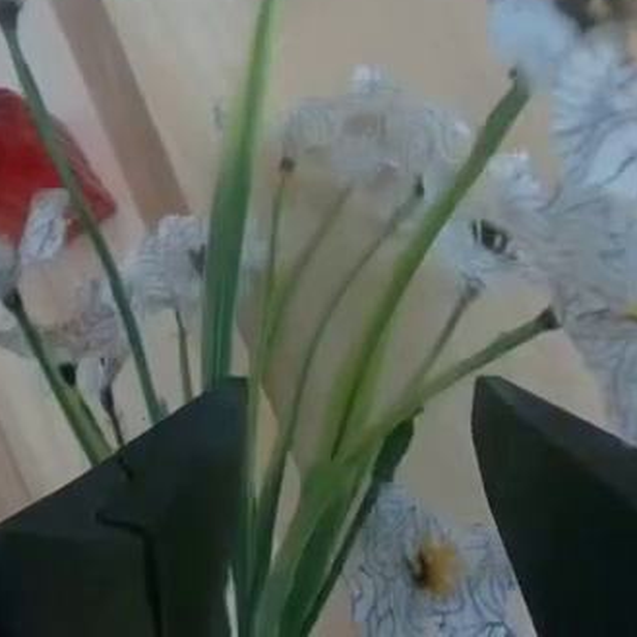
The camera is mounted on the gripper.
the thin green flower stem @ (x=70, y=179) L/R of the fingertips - Left
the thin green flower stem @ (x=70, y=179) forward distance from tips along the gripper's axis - 16 centimetres
